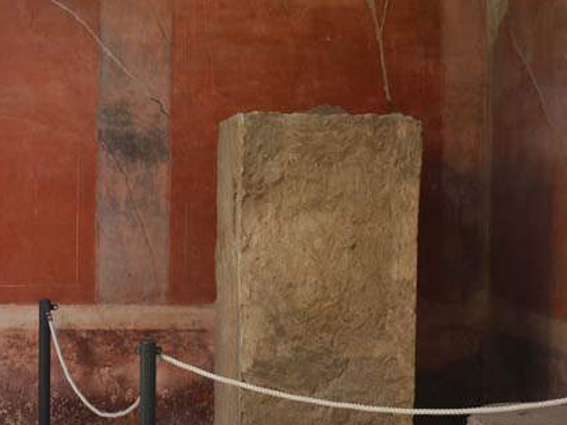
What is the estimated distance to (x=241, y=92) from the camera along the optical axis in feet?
16.7

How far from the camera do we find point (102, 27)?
199 inches

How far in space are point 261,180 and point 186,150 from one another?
1.50 meters

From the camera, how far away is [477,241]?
17.1 ft

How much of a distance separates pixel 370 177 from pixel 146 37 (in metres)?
1.80

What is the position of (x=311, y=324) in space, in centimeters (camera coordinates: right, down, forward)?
(9, 38, 370)

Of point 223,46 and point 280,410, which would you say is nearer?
point 280,410

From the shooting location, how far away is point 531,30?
4.66 meters

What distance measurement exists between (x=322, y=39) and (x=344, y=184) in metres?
1.59

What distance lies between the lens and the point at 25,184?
505 centimetres

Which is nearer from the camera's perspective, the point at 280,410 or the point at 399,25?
the point at 280,410

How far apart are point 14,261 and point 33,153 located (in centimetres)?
52

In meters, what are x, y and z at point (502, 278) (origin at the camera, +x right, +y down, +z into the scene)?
(1.00, 0.29, 4.99)

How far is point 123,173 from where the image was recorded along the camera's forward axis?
5079 millimetres

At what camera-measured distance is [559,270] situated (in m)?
4.36

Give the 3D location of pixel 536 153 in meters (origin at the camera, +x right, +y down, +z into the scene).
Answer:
(1.07, -0.25, 4.59)

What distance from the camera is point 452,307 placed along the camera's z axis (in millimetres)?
5197

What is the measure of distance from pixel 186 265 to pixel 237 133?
5.08ft

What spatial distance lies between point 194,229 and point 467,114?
4.71 feet

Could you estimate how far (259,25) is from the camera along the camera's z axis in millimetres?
5095

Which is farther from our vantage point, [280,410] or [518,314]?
[518,314]
